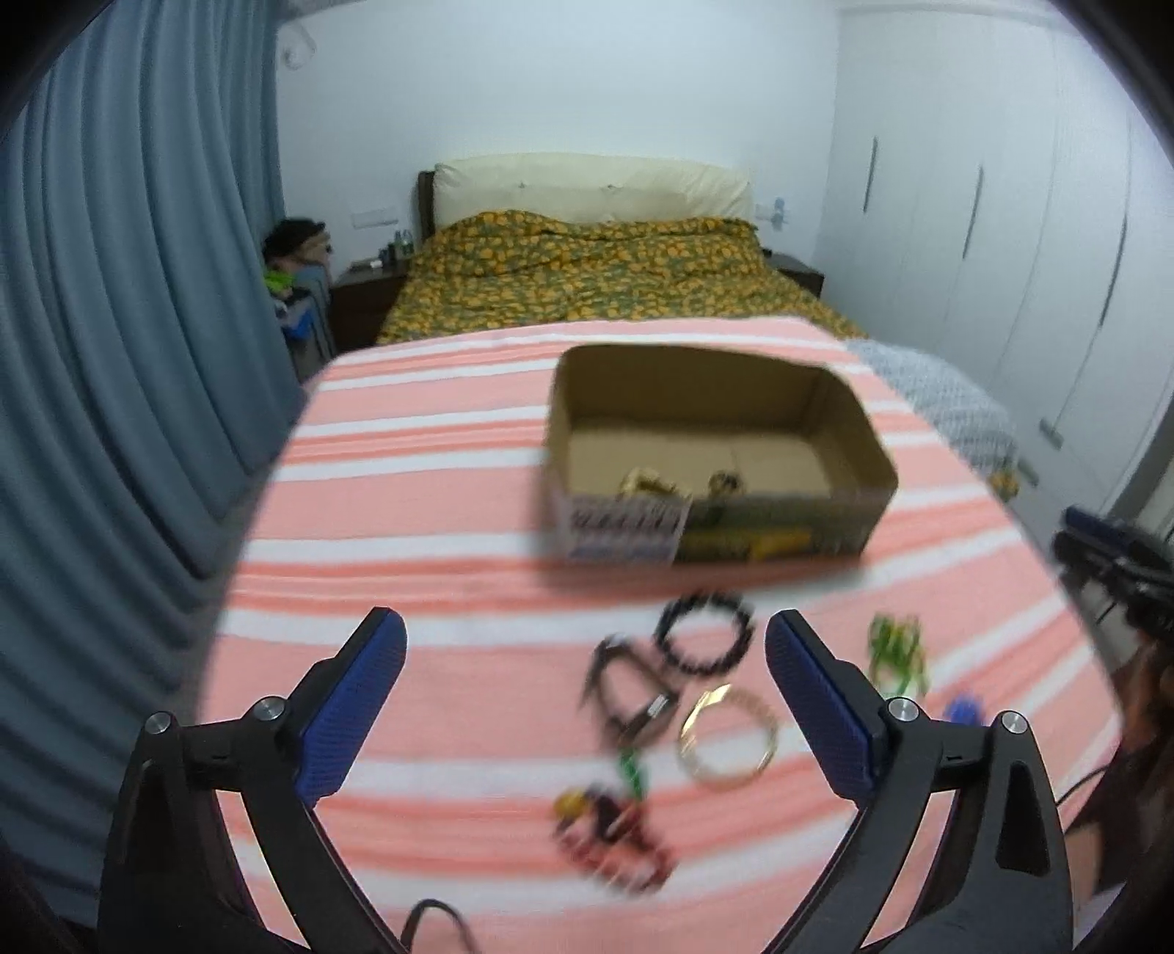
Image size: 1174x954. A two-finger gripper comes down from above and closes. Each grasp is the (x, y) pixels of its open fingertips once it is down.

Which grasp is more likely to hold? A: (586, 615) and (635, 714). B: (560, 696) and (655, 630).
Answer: B

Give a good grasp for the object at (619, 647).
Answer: [[591, 637], [626, 677]]

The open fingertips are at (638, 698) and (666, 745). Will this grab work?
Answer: Yes

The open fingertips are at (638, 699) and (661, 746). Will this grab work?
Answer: Yes

